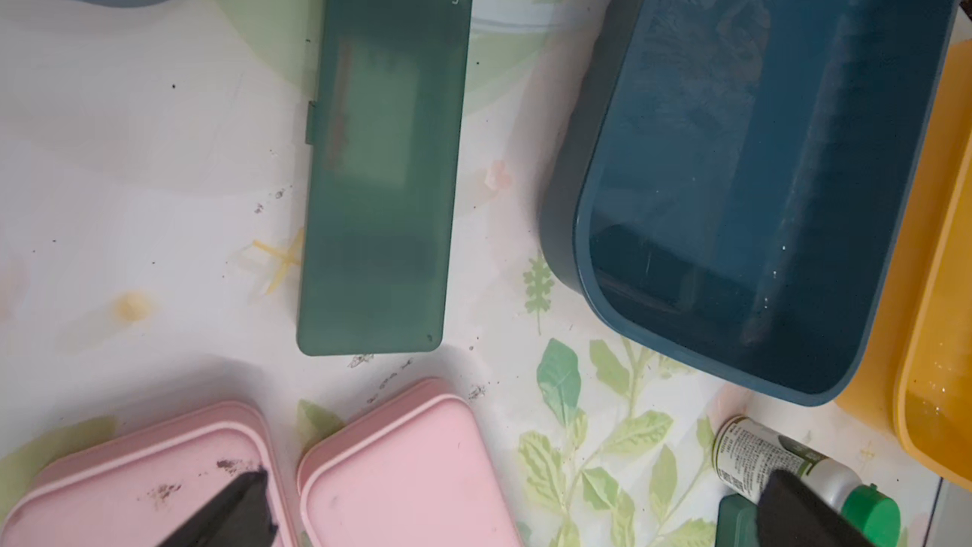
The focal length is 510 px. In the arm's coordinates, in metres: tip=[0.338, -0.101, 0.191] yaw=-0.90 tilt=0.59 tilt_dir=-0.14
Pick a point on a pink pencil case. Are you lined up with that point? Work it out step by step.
Pink pencil case: pixel (408, 523)
Where the gripper would land: (374, 305)
Error right in the picture ≈ 0.012 m
Error up in the picture ≈ -0.098 m
Picture right, in the arm's axes = (cos(yaw), sin(yaw)) = (cos(-0.90), sin(-0.90)) = (0.622, -0.783)
Picture up, in the arm's axes = (-sin(yaw), cos(yaw)) = (0.783, 0.622)
Move = error right · picture right + error up · picture up = 0.012 · (0.622, -0.783) + (-0.098) · (0.783, 0.622) = (-0.069, -0.070) m
Goal = tip + move = (0.338, -0.101) + (-0.069, -0.070) = (0.269, -0.171) m
Length of the move = √((-0.069)² + (-0.070)²) = 0.098 m
Lined up (within 0.02 m)? 0.098 ≥ 0.02, so no
